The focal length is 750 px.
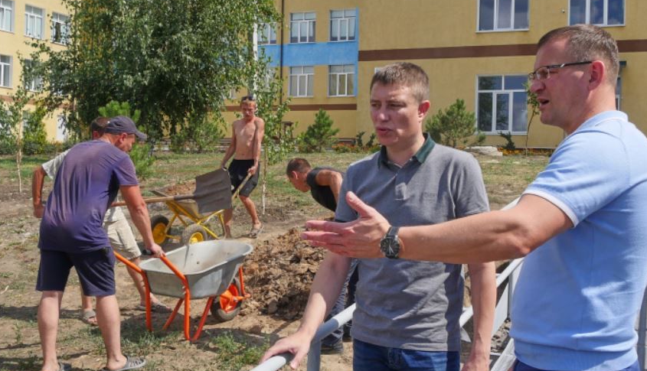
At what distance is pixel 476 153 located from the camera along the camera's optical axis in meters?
24.6

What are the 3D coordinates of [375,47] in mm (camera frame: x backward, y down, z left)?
(-30885, -5683, -2150)

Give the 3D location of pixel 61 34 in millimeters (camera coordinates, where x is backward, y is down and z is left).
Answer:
(-23523, -4726, 8165)

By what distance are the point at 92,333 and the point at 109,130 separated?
191 centimetres

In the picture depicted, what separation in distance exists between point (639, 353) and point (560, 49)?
11.3ft

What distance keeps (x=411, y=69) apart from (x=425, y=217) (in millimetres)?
560

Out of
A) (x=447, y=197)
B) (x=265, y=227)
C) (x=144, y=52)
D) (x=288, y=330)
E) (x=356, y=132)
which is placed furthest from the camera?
(x=356, y=132)

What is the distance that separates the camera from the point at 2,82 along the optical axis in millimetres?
39964

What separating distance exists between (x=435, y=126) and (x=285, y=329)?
782 inches

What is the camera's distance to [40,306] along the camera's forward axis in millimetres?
5416

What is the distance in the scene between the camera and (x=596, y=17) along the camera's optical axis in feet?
89.7

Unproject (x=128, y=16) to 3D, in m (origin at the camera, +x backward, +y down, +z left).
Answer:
(-20.93, -4.70, 5.42)

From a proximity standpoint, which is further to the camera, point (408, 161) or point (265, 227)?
point (265, 227)

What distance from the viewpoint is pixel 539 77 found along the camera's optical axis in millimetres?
2001

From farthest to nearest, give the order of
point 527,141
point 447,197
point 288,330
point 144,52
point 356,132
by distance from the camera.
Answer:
point 356,132 > point 527,141 > point 144,52 > point 288,330 > point 447,197

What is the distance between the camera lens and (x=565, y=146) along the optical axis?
1834 mm

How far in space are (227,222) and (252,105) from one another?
5.40 ft

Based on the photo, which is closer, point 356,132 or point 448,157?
point 448,157

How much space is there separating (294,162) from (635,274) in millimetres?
4157

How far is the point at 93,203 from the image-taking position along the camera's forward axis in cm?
546

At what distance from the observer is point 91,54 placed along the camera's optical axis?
880 inches

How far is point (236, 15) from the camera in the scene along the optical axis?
833 inches

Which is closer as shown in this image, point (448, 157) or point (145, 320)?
point (448, 157)
